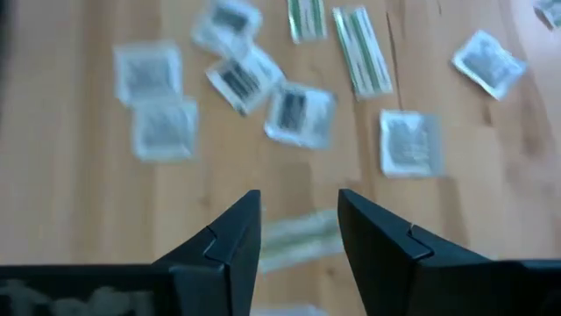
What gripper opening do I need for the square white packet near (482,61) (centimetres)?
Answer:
Around 5.8 centimetres, I'd say.
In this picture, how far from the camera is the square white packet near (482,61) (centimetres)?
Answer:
Looks like 27.4 centimetres.
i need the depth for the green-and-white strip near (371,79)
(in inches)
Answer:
It's about 10.4 inches away.
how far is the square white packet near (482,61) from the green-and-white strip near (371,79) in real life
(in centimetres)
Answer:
Close to 11.4 centimetres.
